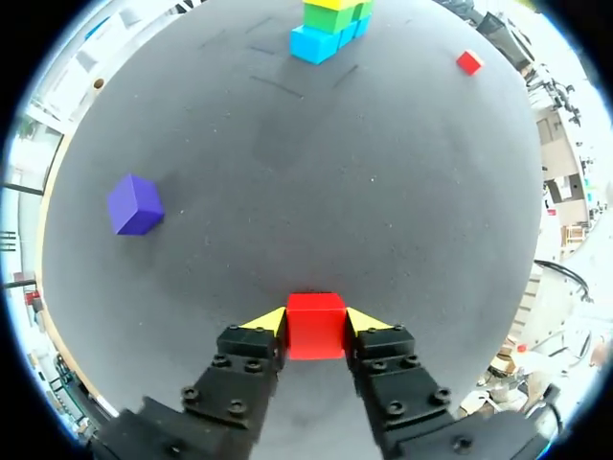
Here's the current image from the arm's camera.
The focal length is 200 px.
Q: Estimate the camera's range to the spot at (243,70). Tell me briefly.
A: Roughly 123 millimeters from the viewpoint.
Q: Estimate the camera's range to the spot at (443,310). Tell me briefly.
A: Depth: 133 millimeters.
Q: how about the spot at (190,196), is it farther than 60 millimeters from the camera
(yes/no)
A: Yes.
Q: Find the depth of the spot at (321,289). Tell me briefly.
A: 124 millimeters.
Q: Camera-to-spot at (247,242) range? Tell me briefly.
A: 121 millimeters from the camera.
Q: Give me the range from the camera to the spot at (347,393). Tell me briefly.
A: About 124 millimeters.
